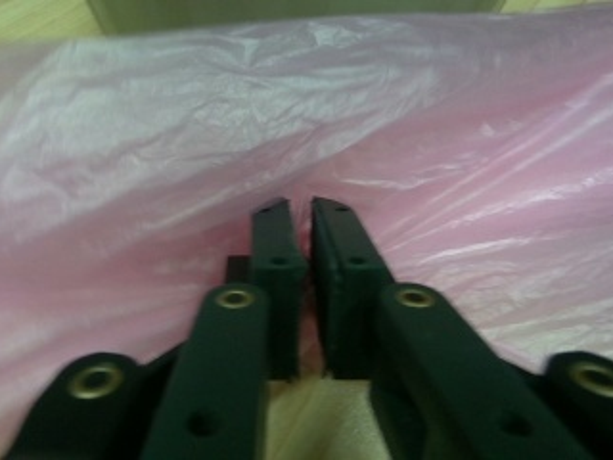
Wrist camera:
The estimated depth of the point at (506,407) from the camera is 5 cm.
The estimated depth of the point at (520,246) from the camera is 10 cm.
The distance from the camera to the point at (564,158) is 11 cm.
The depth of the point at (127,391) is 5 cm.
The estimated depth of the point at (543,240) from the camera is 10 cm.
A straight line from the point at (564,158) to the point at (221,186) would be 9 cm long.
In this image, the depth of the point at (523,177) is roughly 11 cm.
